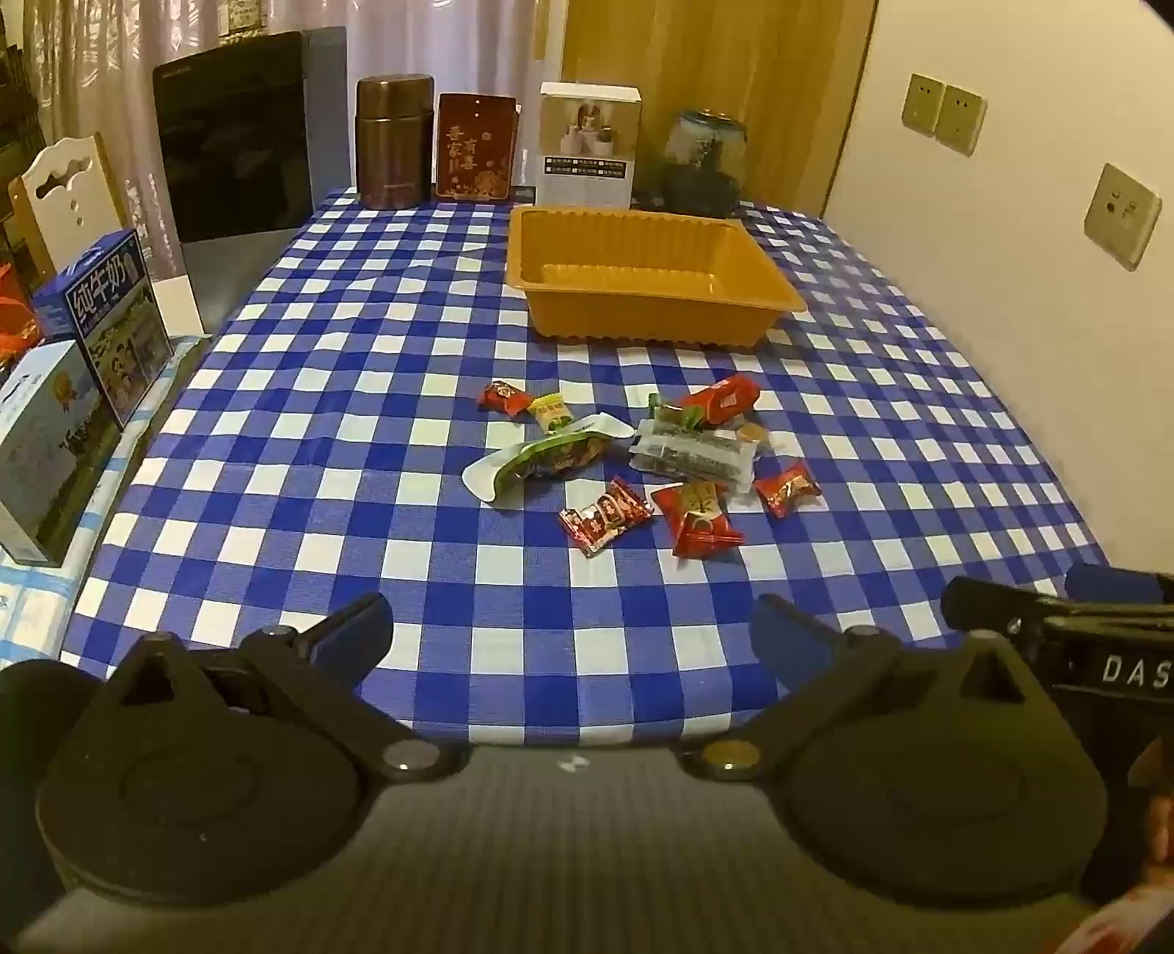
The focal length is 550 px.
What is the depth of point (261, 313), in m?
0.48
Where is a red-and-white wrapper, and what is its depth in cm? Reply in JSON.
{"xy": [606, 514], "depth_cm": 34.1}
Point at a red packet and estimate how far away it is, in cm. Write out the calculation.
Location: (701, 518)
Opposite edges: (683, 483), (711, 554)
Apparent size = √((711 - 683)² + (554 - 483)²) = 76 px
Actual size ≈ 4.8 cm
Depth = focal length × actual size / apparent size = 550 × 4.8 / 76 = 34.7 cm
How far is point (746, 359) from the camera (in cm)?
50.7
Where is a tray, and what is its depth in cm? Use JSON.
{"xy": [654, 309], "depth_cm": 47.1}
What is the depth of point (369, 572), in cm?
30.2
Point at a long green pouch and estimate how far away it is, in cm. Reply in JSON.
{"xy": [544, 459], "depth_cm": 35.6}
